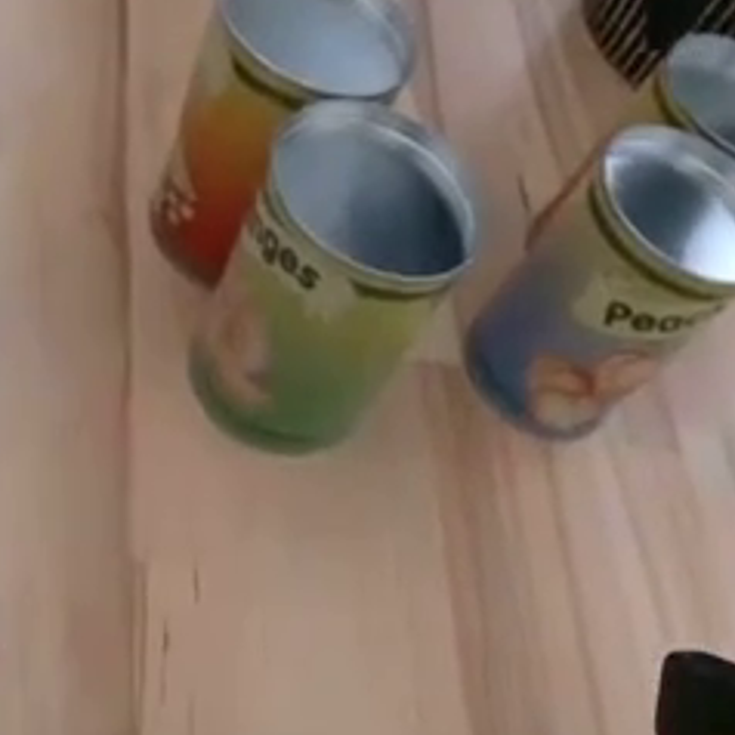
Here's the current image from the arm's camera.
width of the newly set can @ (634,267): 58 mm
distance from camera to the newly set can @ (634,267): 321 mm
